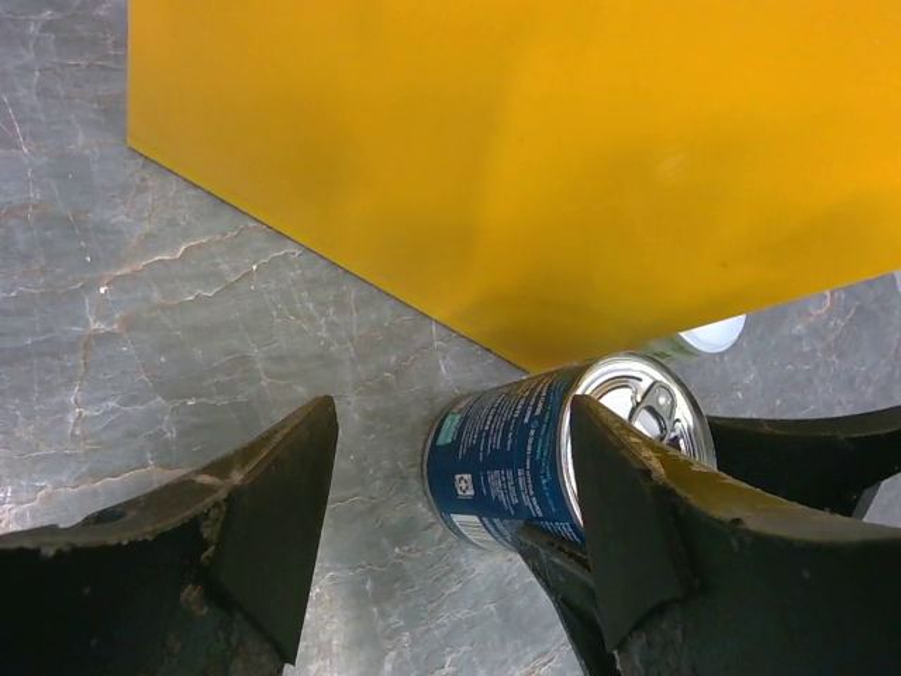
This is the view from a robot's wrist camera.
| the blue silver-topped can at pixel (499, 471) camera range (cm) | 22.5 |
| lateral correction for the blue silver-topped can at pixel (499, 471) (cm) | right: 1.9 |
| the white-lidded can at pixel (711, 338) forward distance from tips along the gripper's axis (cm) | 10.6 |
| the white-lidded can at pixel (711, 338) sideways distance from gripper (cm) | right: 13.9 |
